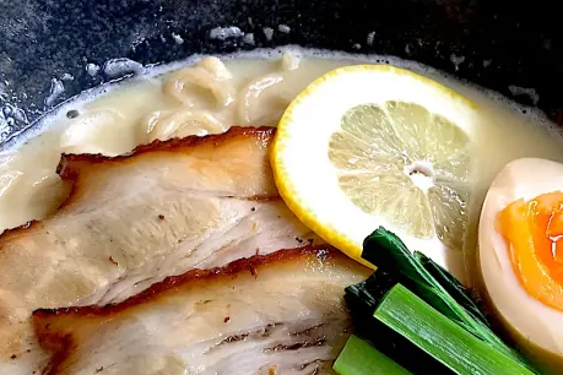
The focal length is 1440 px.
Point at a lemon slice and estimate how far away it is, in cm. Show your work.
Position in the image: (379, 159)
Edges: (283, 113), (465, 201)
Apparent size = √((465 − 283)² + (201 − 113)²) = 202 px
True size ≈ 4.7 cm
Distance = focal length × true size ÷ apparent size = 1440 × 4.7 ÷ 202 = 33.5 cm
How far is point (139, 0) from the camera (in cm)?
35.5
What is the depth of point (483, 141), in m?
0.353
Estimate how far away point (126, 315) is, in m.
0.298
